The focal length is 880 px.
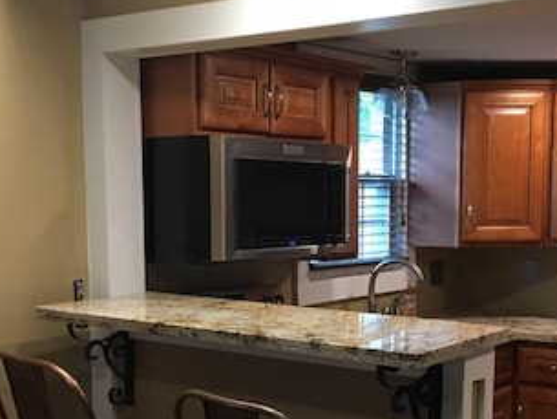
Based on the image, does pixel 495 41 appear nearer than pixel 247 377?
No

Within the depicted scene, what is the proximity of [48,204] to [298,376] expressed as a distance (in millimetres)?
1046

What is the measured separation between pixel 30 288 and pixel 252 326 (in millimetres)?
956

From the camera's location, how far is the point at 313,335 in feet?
6.73

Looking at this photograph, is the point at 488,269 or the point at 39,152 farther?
the point at 488,269

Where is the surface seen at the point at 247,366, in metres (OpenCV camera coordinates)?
(-0.09, 0.46, 2.53)

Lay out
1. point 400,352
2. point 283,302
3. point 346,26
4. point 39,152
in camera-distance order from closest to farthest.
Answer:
point 400,352
point 346,26
point 39,152
point 283,302

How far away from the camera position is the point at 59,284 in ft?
9.53

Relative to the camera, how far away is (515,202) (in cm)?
420

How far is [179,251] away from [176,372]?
0.44 m

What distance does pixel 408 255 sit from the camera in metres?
4.35

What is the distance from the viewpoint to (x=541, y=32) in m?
3.41

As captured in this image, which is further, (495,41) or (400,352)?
(495,41)

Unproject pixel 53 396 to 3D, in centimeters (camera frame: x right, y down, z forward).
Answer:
(-75, 62, 290)

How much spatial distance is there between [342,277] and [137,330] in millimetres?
1735

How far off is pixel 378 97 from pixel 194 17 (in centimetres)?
169

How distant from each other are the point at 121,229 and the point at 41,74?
0.56 metres

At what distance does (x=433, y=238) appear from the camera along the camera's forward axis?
14.0 feet

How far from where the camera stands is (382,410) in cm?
221

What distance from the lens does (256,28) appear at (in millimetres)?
2527

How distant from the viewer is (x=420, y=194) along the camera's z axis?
433 centimetres

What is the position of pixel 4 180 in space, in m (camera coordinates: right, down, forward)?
(-0.85, -0.09, 2.74)

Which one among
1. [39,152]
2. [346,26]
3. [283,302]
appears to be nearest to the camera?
[346,26]
